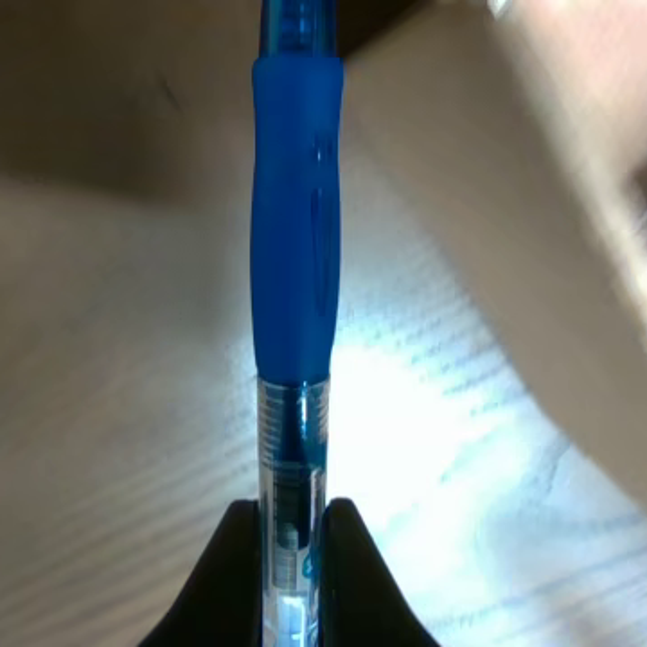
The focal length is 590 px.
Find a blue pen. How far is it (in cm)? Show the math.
Position in the image: (295, 227)
Opposite edges: (254, 322), (335, 323)
Apparent size = sqrt((335 - 254)^2 + (323 - 322)^2) = 81 px
Physical size: about 1.1 cm
Distance = focal length * physical size / apparent size = 590 * 1.1 / 81 = 8.0 cm
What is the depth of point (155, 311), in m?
0.173
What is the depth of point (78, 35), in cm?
14.8
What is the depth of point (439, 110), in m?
0.162
